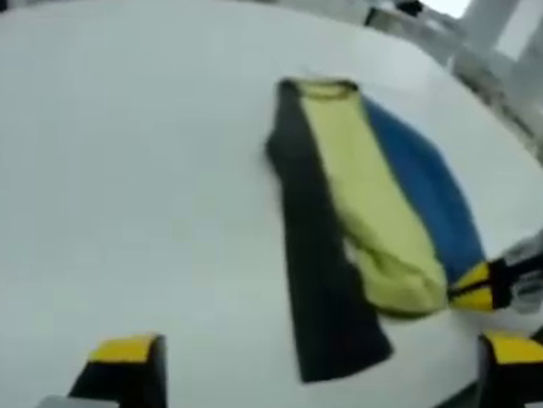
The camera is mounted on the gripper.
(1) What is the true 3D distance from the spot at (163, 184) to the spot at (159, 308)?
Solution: 13.3 centimeters
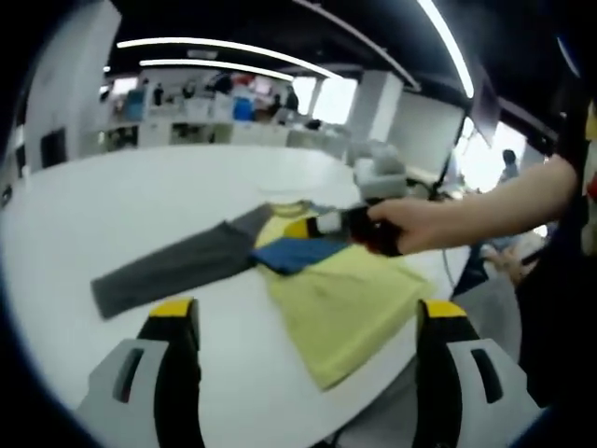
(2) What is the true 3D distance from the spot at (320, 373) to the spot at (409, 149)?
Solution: 531.1 centimeters
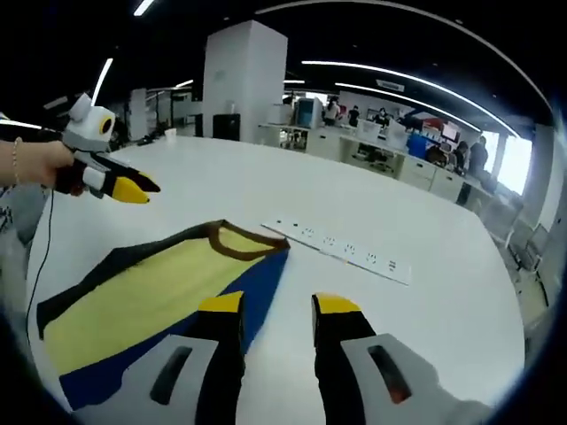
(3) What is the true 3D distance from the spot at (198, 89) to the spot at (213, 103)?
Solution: 56.4 centimeters
